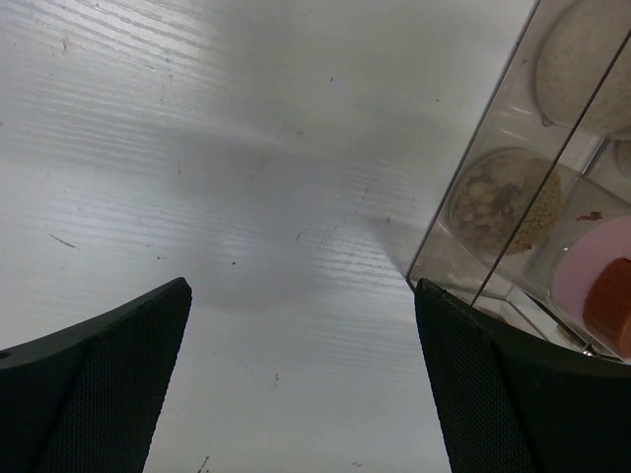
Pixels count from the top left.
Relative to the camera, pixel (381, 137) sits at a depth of 192 mm.
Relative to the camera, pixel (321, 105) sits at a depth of 180 mm.
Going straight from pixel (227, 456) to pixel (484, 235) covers 232 mm.
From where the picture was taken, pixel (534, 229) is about 161 mm away.
